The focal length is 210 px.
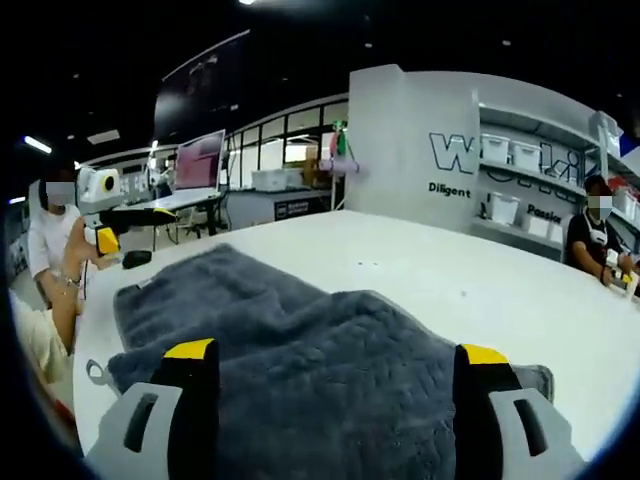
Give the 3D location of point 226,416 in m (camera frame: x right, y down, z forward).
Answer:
(-0.091, 0.143, 0.122)

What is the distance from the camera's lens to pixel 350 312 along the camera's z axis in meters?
0.262

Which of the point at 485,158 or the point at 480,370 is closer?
the point at 480,370

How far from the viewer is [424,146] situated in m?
2.198

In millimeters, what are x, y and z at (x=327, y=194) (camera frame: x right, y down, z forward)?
(-64, -736, 2742)

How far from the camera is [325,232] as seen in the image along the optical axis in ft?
2.319

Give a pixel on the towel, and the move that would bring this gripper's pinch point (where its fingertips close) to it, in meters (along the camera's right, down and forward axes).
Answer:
(300,350), offset (-0.046, 0.053, 0.081)

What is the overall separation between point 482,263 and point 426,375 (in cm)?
46.5

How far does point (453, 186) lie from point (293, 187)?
198.3cm

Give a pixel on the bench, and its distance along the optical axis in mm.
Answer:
(450, 279), 400 mm

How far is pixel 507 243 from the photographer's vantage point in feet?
6.057

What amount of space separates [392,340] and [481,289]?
0.274 meters

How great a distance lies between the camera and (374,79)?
2.132 m

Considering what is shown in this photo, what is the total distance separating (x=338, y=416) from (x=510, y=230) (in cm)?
206.0

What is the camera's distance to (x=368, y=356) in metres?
0.203

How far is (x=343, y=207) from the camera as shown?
2.914 meters

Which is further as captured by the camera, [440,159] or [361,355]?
[440,159]

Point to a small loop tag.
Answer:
(97, 375)

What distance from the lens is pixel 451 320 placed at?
0.890ft

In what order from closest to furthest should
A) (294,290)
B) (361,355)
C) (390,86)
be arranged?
(361,355) < (294,290) < (390,86)
